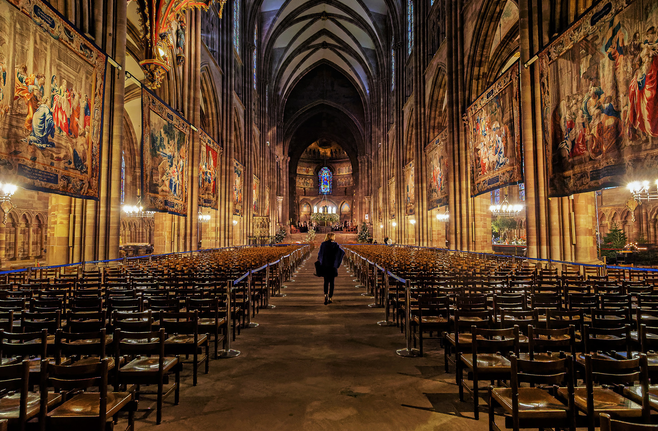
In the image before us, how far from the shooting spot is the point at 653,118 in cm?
916

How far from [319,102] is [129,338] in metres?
59.2

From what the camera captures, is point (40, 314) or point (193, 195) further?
point (193, 195)

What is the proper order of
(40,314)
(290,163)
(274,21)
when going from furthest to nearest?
(290,163) → (274,21) → (40,314)

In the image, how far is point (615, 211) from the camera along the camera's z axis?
23954 mm

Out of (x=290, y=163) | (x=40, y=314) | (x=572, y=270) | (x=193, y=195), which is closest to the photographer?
(x=40, y=314)

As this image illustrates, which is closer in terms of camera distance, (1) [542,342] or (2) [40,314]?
(1) [542,342]

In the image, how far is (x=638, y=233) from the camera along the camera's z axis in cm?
2225

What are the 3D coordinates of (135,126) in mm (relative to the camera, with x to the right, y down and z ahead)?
(-14225, -6524, 29667)

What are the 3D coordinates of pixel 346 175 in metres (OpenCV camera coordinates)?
(3.24, -7.41, 75.27)

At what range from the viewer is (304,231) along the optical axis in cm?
6454

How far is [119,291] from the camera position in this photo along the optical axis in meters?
6.80

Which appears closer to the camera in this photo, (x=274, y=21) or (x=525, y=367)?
(x=525, y=367)

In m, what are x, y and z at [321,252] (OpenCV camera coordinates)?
(-0.20, 0.97, 10.57)

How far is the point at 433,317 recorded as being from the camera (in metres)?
6.96

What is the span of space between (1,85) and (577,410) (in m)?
12.1

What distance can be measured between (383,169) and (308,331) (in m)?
39.5

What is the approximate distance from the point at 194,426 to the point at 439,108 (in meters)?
27.9

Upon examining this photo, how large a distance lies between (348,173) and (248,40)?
40996 mm

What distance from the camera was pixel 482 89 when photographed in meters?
21.2

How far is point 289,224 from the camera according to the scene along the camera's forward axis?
6408 centimetres

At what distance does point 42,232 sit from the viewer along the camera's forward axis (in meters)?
23.2

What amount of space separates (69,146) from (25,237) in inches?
562
